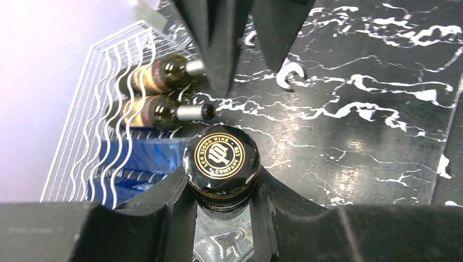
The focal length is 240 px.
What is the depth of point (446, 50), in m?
0.265
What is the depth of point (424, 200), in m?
0.241
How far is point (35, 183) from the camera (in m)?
0.569
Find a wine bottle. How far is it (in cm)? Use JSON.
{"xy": [166, 77], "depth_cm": 47.4}
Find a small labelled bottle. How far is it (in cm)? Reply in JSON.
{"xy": [161, 115], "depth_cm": 44.6}
